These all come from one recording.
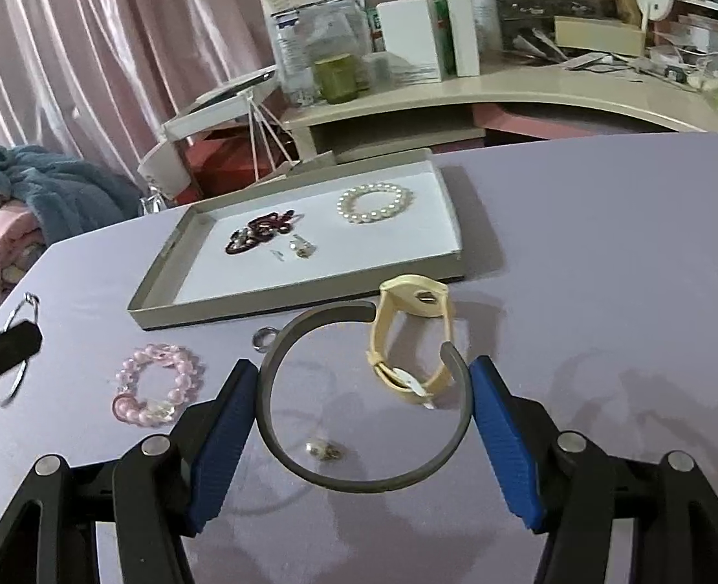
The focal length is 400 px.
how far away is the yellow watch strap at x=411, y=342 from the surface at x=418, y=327 About 1.3 cm
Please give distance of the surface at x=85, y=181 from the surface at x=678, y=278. About 144.2 cm
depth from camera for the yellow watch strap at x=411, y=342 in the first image About 26.2 cm
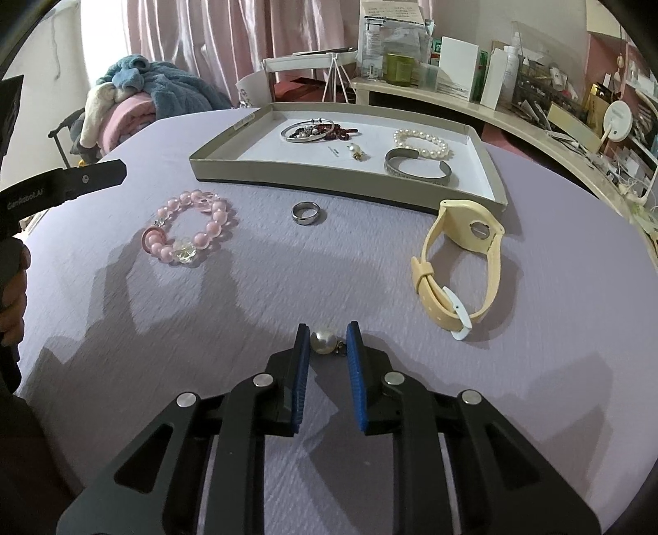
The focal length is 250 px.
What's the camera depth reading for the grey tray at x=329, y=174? About 18.9 cm
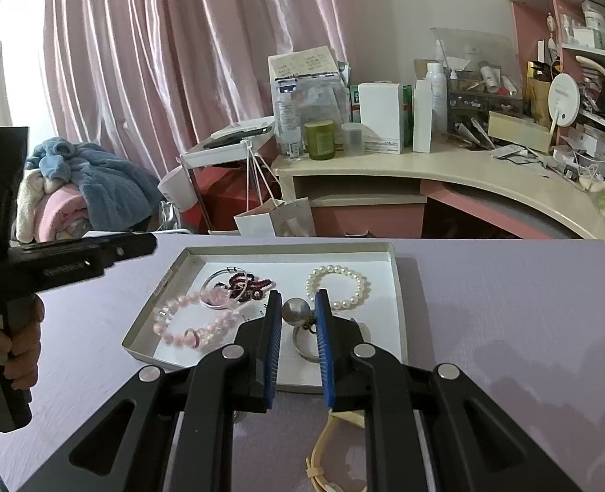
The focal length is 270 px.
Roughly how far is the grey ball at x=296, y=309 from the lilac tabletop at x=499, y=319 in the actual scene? About 24.9 cm
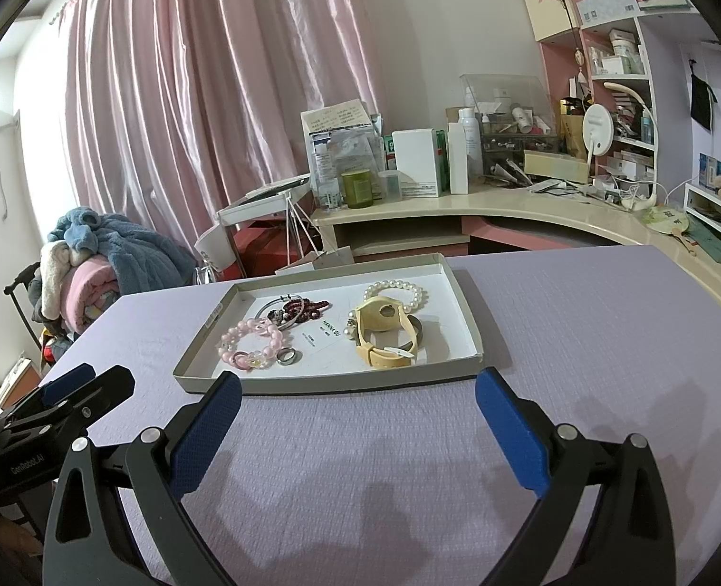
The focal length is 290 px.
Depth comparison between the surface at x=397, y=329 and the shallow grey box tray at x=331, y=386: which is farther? The surface at x=397, y=329
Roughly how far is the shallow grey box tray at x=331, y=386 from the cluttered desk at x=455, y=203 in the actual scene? About 60.2 cm
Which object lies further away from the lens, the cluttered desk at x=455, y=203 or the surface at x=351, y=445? The cluttered desk at x=455, y=203
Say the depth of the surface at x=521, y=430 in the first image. About 8.4 cm
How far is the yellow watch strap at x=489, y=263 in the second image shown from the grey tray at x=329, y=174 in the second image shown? About 13.3 cm
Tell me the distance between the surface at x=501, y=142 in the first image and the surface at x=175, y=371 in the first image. About 75.2 cm
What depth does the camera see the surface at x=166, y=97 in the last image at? About 77.5 cm
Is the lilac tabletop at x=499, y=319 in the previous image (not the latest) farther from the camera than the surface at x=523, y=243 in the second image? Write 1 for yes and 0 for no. 1
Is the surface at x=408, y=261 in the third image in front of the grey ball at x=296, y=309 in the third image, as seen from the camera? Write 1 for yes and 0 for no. 0
